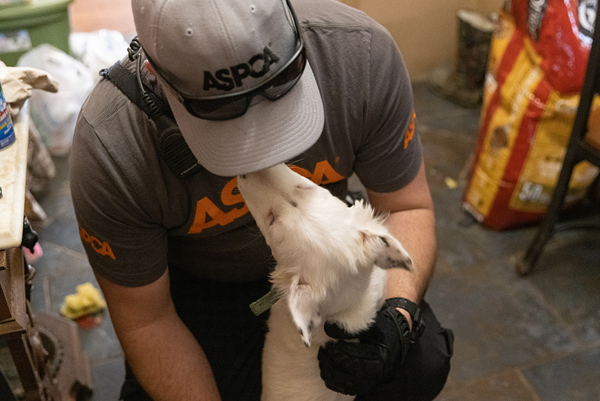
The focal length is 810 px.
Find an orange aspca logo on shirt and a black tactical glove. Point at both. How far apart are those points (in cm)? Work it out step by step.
Orange aspca logo on shirt: at (237, 198), depth ≈ 119.0 cm
Black tactical glove: at (366, 351), depth ≈ 117.9 cm
Difference across the image ≈ 29.3 cm
Depth difference = 119.0 - 117.9 = 1.1 cm
Straight-line distance = √(difference across the image² + depth difference²) = √(29.3² + 1.1²) = 29.3 cm
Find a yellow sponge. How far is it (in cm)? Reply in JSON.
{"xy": [83, 302], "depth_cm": 174.6}
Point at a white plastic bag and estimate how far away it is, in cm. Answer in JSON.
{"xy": [61, 101], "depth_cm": 214.1}
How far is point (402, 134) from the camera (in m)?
1.251
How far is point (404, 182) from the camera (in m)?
1.312
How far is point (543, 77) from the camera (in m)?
1.748
